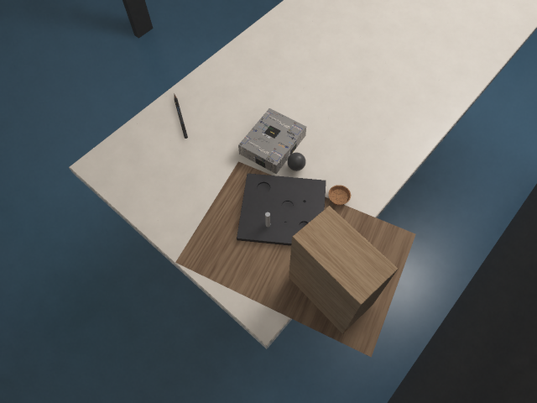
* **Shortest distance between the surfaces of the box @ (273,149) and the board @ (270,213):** 0.010 m
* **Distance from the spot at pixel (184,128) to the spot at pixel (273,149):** 0.235 m
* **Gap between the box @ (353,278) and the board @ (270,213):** 0.006 m
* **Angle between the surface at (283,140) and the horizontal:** 0°
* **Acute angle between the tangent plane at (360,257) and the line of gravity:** 90°
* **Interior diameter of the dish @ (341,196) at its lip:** 0.046 m
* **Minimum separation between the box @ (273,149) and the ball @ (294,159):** 0.006 m
